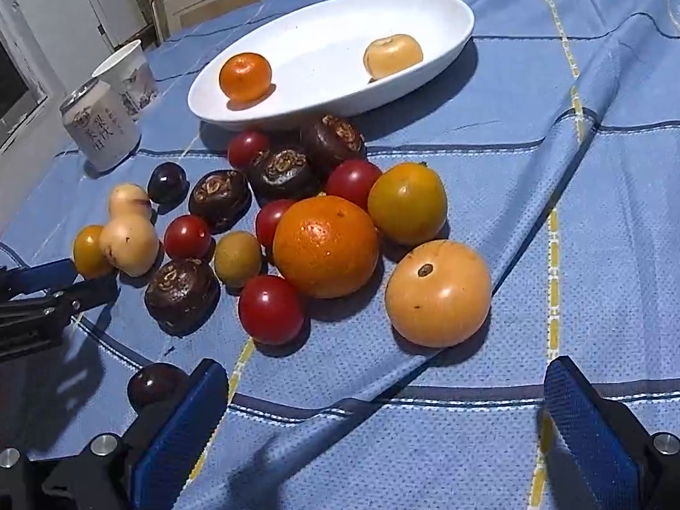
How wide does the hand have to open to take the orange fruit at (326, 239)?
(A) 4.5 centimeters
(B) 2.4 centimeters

(A) 4.5 centimeters

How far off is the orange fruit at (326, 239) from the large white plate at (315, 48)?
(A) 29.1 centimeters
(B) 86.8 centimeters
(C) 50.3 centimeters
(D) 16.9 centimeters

(A) 29.1 centimeters

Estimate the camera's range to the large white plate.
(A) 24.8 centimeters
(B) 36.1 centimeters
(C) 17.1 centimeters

(B) 36.1 centimeters

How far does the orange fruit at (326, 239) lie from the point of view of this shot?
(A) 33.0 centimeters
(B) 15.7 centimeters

(B) 15.7 centimeters

